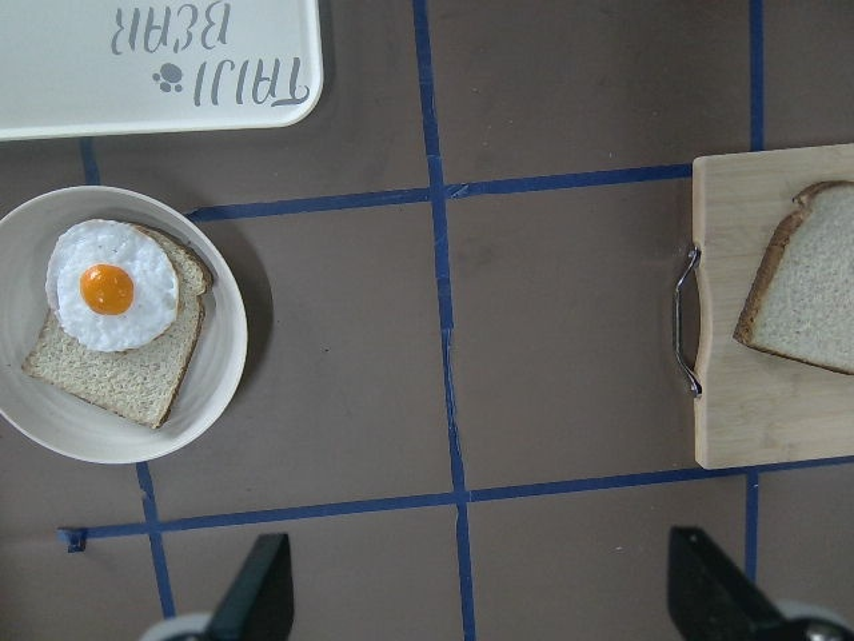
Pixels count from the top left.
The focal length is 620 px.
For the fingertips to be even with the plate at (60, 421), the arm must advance 29.4 centimetres.
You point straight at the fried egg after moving 23.1 centimetres to the left and 5.1 centimetres up.
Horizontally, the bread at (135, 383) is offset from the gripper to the left.
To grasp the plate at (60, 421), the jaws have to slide left.
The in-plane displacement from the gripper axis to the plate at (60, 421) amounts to 28.6 centimetres to the left and 5.0 centimetres down.
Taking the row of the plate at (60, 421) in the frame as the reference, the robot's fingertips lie below it.
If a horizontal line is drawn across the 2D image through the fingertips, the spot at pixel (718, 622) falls below it.
